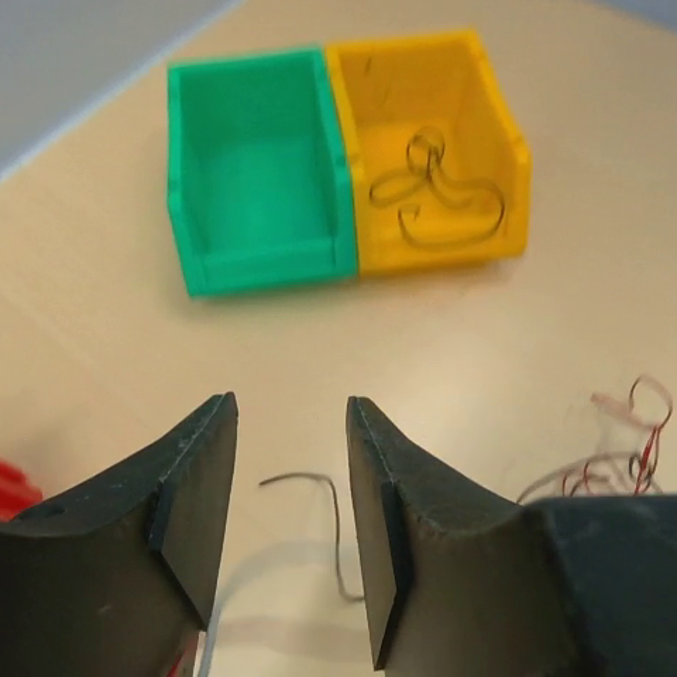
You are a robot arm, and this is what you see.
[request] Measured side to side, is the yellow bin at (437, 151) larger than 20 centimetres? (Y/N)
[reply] N
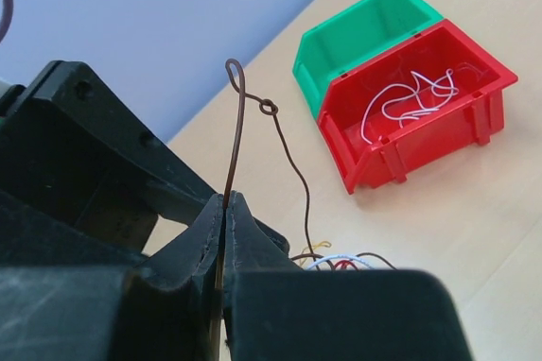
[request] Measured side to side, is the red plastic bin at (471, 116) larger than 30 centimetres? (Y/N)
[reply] N
